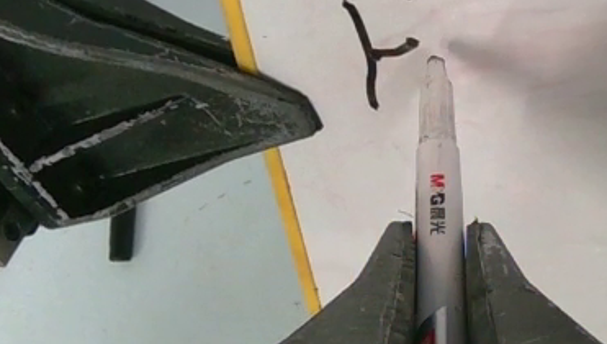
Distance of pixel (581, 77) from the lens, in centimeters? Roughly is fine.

17

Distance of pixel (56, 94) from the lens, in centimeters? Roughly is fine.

21

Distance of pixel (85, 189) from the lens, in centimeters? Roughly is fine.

23

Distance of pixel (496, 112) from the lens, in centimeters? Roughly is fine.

19

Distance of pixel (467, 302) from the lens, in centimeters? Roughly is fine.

11

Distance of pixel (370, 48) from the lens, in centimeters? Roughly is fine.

19

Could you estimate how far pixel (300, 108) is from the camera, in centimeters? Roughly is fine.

21

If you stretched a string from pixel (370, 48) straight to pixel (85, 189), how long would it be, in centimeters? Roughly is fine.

10

